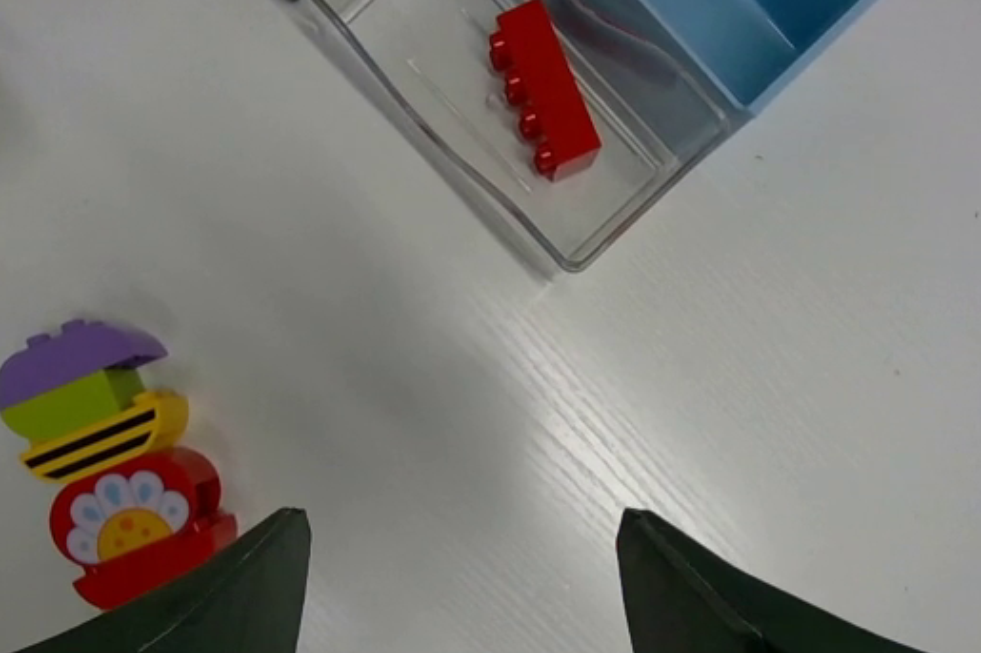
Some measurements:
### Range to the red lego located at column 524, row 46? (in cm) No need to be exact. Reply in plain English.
The distance from the camera to the red lego located at column 524, row 46 is 29cm.

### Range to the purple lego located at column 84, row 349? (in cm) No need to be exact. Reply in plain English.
The distance from the camera to the purple lego located at column 84, row 349 is 30cm.

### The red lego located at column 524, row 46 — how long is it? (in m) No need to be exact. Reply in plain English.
The longest side of the red lego located at column 524, row 46 is approximately 0.07m.

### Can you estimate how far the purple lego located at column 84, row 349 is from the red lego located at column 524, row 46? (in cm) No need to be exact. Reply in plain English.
From the red lego located at column 524, row 46 to the purple lego located at column 84, row 349 it is 21cm.

